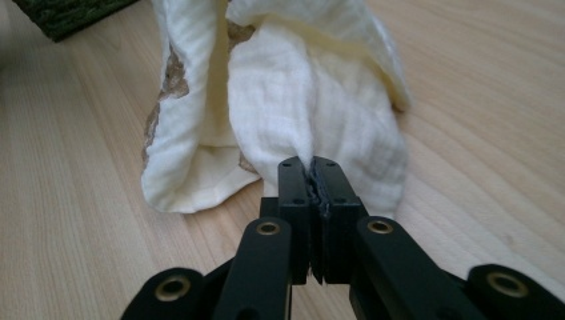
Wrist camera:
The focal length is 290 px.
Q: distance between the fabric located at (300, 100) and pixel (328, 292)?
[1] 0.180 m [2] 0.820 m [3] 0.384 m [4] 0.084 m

4

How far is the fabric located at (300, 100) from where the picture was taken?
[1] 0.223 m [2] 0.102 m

2

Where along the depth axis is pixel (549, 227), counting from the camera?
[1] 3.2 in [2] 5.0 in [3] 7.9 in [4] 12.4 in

2

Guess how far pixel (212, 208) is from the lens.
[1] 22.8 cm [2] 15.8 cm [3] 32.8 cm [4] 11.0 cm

2

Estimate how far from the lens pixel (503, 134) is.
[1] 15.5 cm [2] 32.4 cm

1

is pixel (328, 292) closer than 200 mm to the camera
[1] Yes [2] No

1

